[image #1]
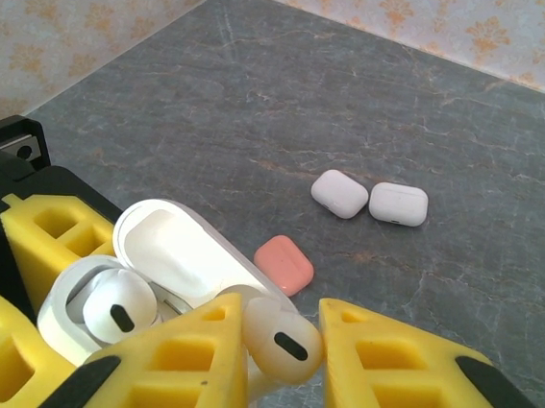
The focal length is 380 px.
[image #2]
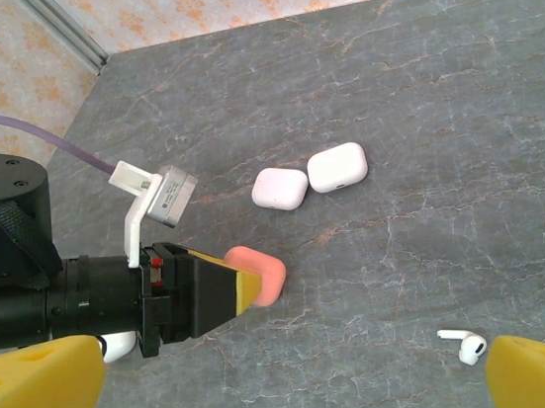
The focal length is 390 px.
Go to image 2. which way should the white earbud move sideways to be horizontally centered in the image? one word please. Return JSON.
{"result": "left"}
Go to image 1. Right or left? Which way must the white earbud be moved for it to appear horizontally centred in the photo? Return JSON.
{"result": "right"}
